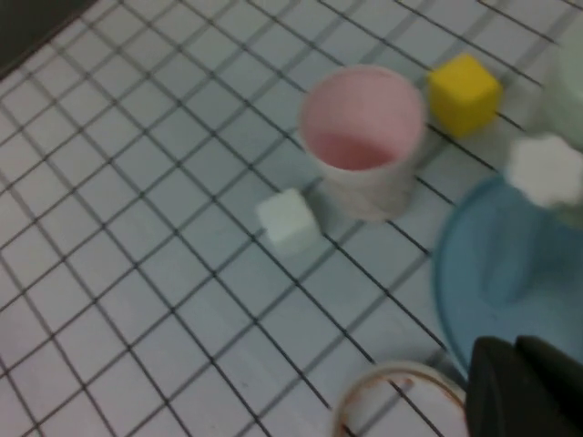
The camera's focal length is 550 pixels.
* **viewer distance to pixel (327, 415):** 435 mm
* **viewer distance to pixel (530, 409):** 86 mm
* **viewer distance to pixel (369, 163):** 439 mm
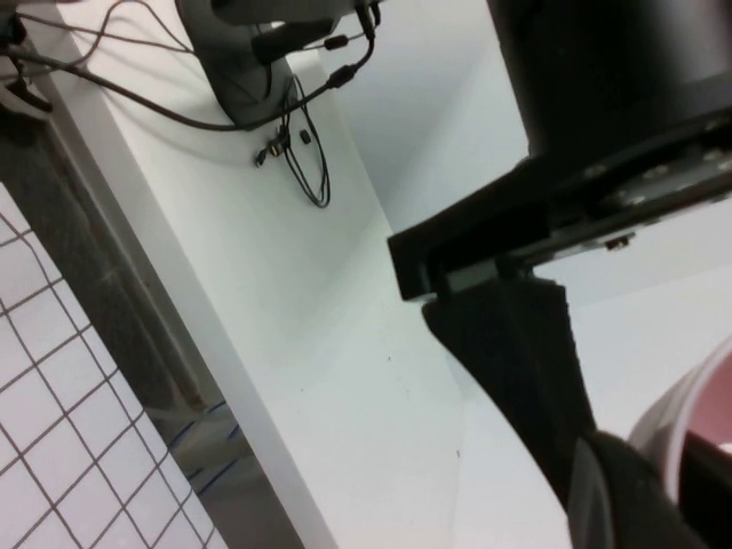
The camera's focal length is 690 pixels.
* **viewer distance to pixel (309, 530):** 623 mm
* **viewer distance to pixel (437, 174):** 1102 mm
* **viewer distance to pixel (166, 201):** 545 mm
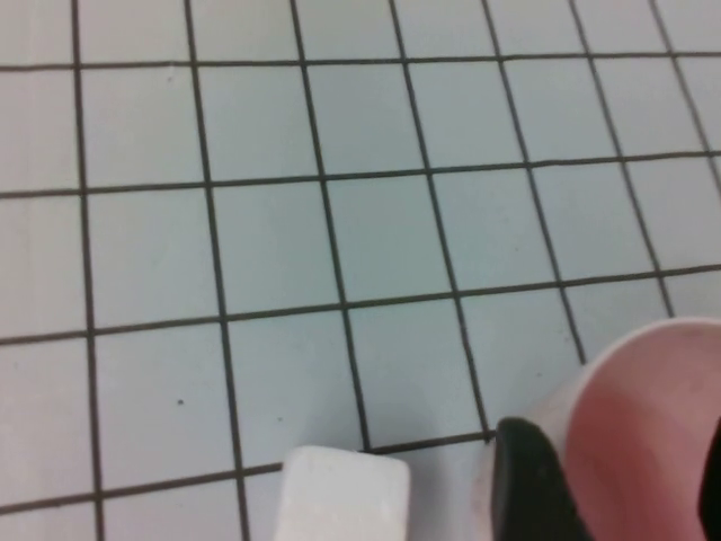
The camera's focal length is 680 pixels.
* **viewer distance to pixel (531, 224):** 231 mm
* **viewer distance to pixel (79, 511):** 186 mm
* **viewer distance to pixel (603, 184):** 241 mm
